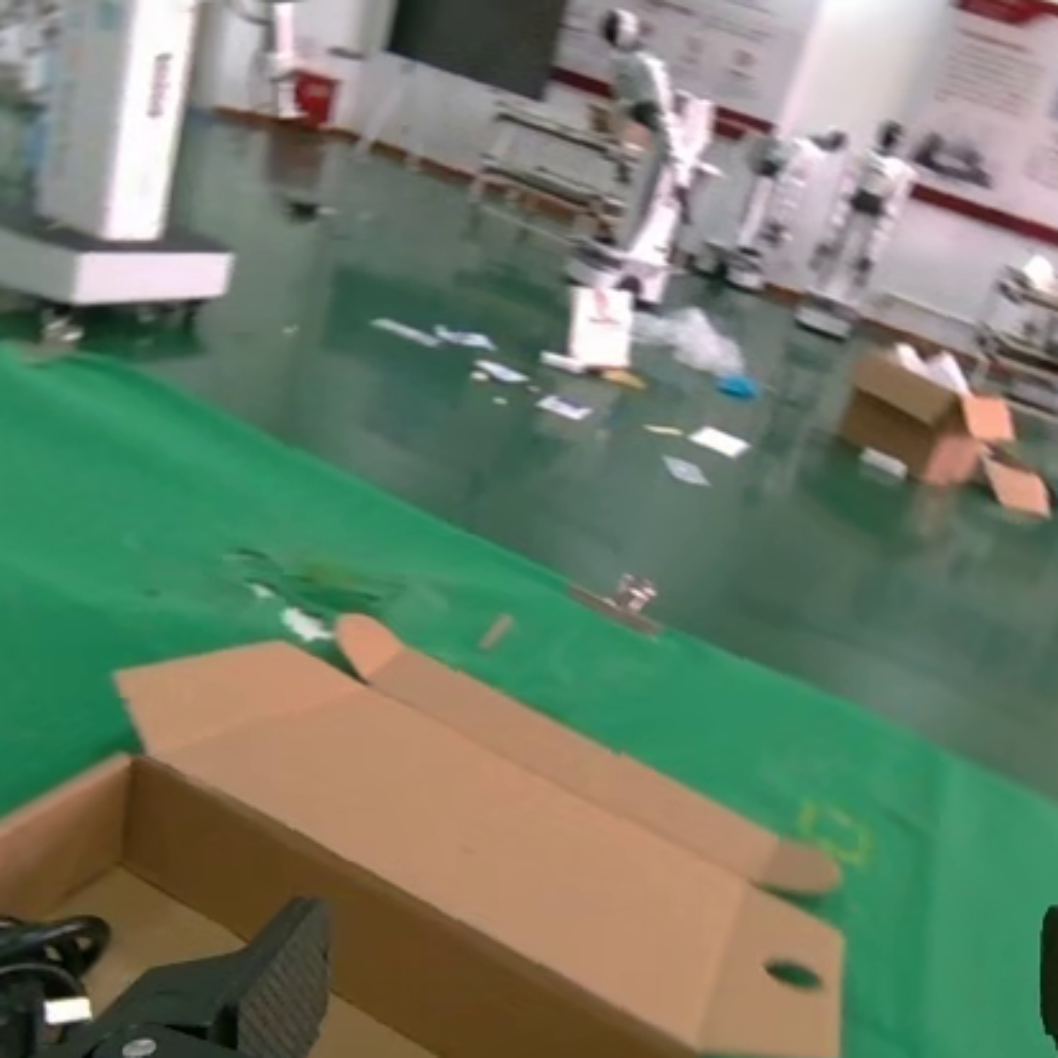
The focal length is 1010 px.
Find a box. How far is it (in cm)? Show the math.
Location: (903, 415)
Endpoints: (851, 397), (984, 450)
Apparent span = sqrt((984 - 851)**2 + (450 - 397)**2) = 143 px
True span ~ 57.4 cm
Depth = focal length * true span / apparent span = 1010 * 57.4 / 143 = 405.4 cm
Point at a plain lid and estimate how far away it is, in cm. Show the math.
Location: (640, 926)
Endpoints: (147, 668), (840, 1030)
Apparent span = sqrt((840 - 147)**2 + (1030 - 668)**2) = 782 px
True span ~ 31.7 cm
Depth = focal length * true span / apparent span = 1010 * 31.7 / 782 = 40.9 cm
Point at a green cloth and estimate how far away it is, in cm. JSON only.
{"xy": [26, 530], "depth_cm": 57.6}
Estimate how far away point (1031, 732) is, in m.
2.587
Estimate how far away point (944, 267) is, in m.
6.233
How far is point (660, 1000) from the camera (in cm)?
35.0
